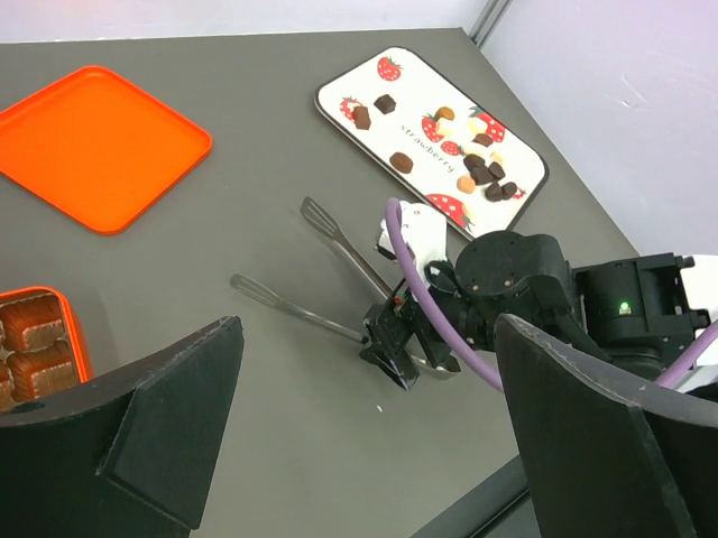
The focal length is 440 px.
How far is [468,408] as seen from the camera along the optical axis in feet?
1.639

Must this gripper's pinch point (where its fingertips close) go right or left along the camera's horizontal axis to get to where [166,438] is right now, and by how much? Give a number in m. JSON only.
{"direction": "left", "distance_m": 0.044}

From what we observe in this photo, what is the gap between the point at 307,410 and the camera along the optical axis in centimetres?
44.0

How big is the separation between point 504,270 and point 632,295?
0.098m

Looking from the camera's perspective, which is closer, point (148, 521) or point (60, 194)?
point (148, 521)

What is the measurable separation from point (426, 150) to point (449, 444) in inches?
16.80

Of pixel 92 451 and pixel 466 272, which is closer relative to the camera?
pixel 92 451

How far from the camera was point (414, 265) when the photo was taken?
0.358m

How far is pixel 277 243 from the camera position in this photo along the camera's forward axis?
0.516 meters

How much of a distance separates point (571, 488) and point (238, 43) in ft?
2.371

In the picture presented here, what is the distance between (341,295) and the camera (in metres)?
0.513

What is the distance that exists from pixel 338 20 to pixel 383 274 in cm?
47.3

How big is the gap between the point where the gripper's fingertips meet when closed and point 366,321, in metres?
0.234

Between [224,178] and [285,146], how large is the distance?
101 mm

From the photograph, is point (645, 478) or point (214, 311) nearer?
point (645, 478)

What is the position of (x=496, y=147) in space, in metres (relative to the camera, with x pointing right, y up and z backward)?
(0.221, 0.205, -0.732)

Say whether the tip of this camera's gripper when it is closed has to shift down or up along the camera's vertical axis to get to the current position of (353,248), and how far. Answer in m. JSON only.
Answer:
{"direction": "up", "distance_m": 0.046}

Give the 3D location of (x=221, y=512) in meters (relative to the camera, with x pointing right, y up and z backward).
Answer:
(-0.124, -0.211, -0.376)

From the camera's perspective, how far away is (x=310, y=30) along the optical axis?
2.373 ft

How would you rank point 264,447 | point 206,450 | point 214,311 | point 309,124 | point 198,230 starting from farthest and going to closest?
point 309,124 → point 198,230 → point 214,311 → point 264,447 → point 206,450

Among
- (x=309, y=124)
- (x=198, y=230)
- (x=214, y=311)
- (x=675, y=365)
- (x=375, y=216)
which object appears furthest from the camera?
(x=309, y=124)

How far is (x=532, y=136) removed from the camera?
2.618 ft

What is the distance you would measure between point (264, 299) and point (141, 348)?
0.420ft

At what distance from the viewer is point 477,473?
46.9 centimetres

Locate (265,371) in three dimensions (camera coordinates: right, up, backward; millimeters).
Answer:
(-101, -103, -444)

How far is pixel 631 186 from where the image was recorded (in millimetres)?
769

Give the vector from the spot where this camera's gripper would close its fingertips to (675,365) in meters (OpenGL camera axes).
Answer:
(0.200, -0.043, -0.130)
